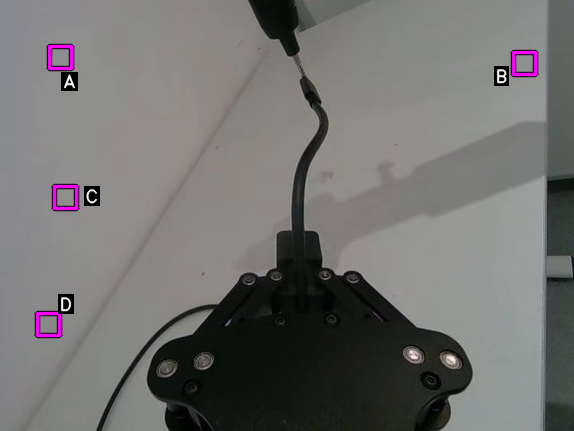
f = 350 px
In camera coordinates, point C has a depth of 50 centimetres.
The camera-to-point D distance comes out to 46 centimetres.
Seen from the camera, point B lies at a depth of 42 centimetres.
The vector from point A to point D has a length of 39 centimetres.
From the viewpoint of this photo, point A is 53 centimetres away.
